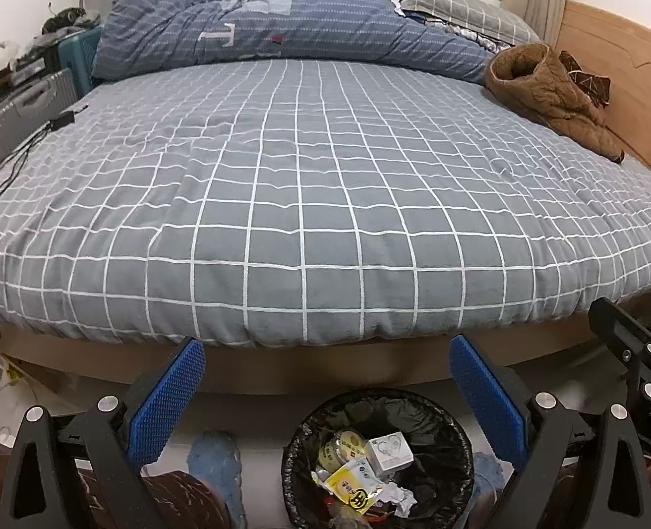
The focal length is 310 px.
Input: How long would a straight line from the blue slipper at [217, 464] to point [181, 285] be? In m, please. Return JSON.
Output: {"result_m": 0.476}
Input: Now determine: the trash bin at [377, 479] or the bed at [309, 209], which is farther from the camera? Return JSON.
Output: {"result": "trash bin"}
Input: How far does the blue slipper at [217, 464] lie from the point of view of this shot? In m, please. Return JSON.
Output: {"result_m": 0.496}
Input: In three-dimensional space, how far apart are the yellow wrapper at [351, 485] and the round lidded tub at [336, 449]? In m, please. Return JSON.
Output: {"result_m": 0.075}
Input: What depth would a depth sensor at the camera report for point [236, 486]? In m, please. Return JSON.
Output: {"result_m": 0.486}
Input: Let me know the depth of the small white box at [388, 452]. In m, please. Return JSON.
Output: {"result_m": 0.466}
